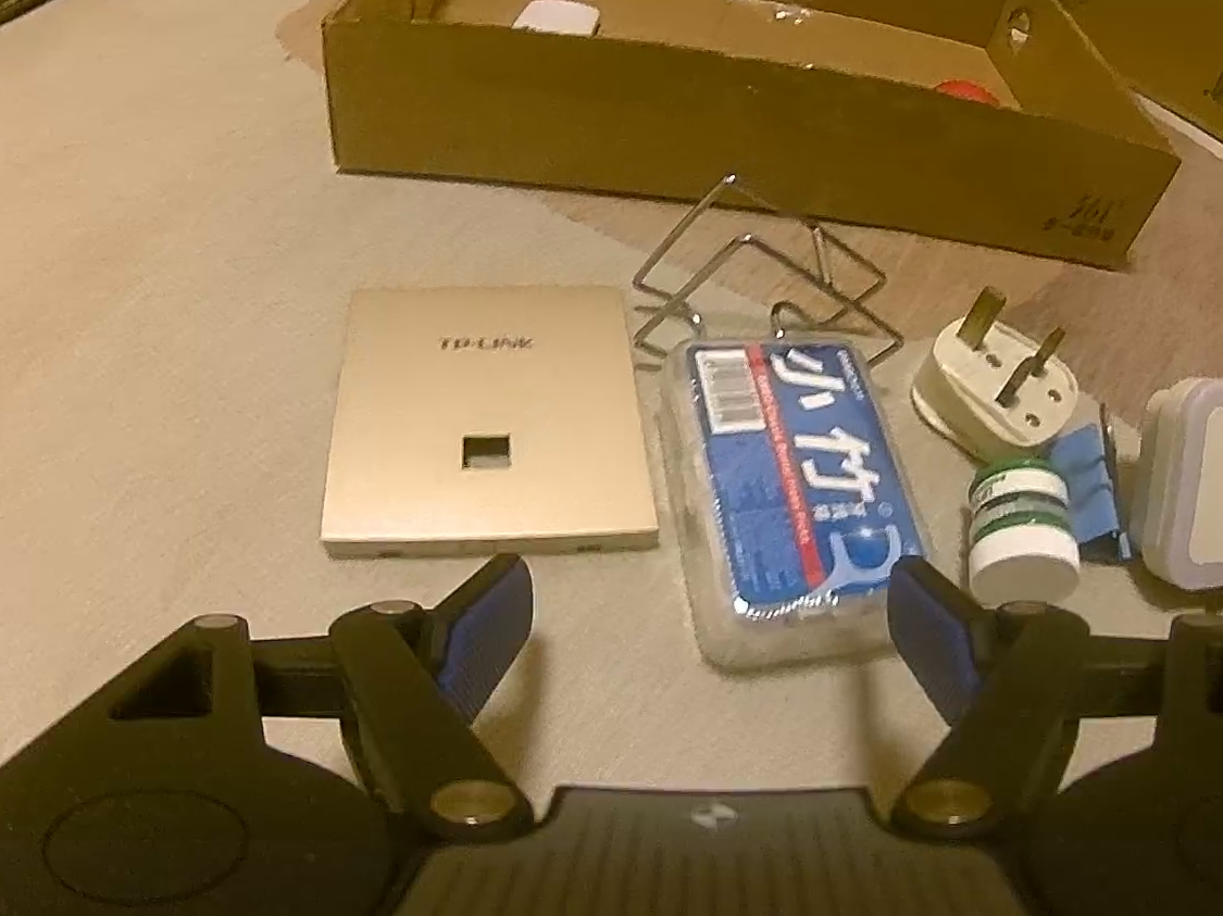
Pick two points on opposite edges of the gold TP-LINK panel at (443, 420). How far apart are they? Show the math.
True span ≈ 8.6 cm
Edges: (332, 422), (643, 418)
Span in the image = sqrt((643 - 332)^2 + (422 - 418)^2) = 311 px
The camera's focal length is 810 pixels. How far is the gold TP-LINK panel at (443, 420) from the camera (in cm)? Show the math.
Depth = focal length * true span / span in the image = 810 * 8.6 / 311 = 22.4 cm
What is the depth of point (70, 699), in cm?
14.1
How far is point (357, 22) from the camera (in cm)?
23.4
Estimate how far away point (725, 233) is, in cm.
29.5
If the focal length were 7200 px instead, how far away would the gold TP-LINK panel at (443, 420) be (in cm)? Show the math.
Depth = focal length * true span / span in the image = 7200 * 8.6 / 311 = 199.1 cm
